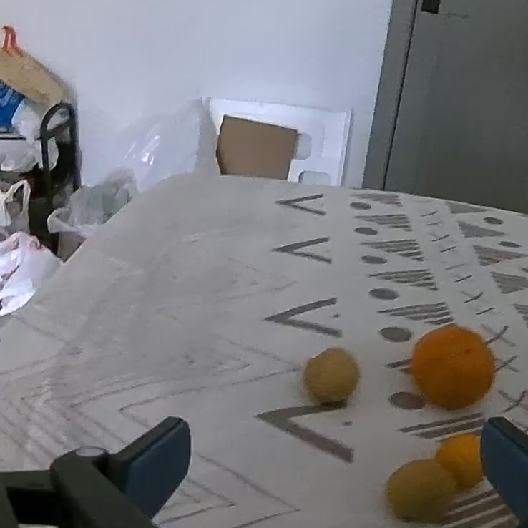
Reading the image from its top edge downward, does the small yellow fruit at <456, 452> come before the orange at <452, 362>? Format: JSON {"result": "no"}
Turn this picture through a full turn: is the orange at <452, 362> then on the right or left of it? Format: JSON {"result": "right"}
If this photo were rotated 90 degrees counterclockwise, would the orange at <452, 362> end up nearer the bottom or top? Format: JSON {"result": "top"}
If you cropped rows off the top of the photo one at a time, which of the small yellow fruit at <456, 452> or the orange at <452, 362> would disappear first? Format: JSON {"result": "the orange"}
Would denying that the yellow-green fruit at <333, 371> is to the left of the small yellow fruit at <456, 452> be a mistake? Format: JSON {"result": "yes"}
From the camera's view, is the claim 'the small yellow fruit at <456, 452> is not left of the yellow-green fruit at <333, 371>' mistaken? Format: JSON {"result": "no"}
